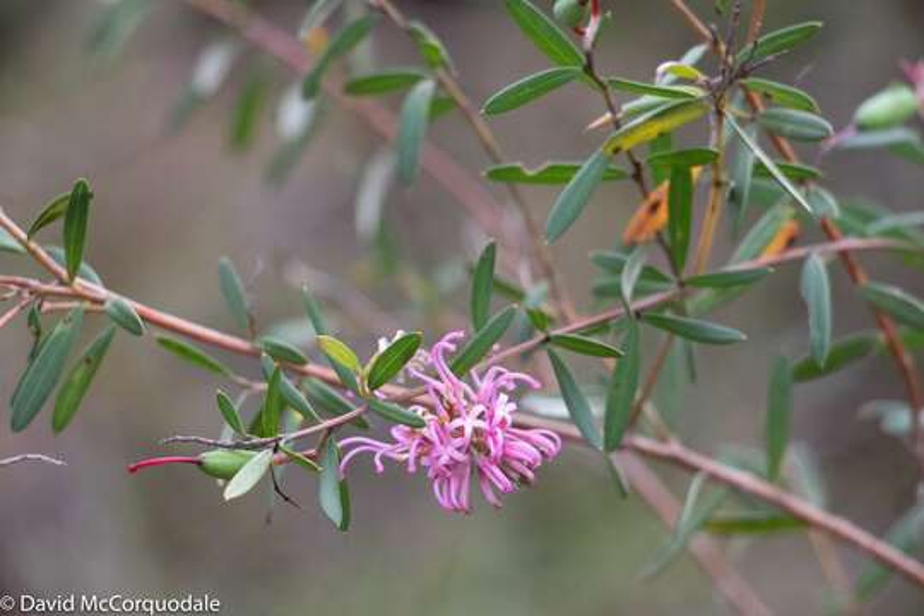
What's nearer the camera in this picture, the green leaf at pixel (x=546, y=173) or the grevillea flower at pixel (x=464, y=435)? Use a full sentence. In this photo, of the green leaf at pixel (x=546, y=173) and the grevillea flower at pixel (x=464, y=435), the one closer to the camera is the grevillea flower.
i need the depth for point (x=461, y=426)
Report lengths in centimeters. Use a full sentence. Point (x=461, y=426) lies at roughly 22.8 cm from the camera.
Could you work out the distance between the grevillea flower at pixel (x=464, y=435) and the green leaf at pixel (x=546, y=173) (centimeters)? Use a full sentence. The distance of the grevillea flower at pixel (x=464, y=435) from the green leaf at pixel (x=546, y=173) is about 5.7 cm.
The green fruit capsule at pixel (x=887, y=108) is how far from the camera (centimeters)? Use a full sentence. From the lens, the green fruit capsule at pixel (x=887, y=108) is about 29.7 cm away.
Need depth of point (x=510, y=473) from the camera. Report lengths in centimeters. Use a full sentence. The estimated depth of point (x=510, y=473) from the camera is 23.3 cm.
Report the depth value at point (x=493, y=392). Report lengths in centimeters. Use a full sentence. The distance between the lens and point (x=493, y=392) is 23.3 cm.
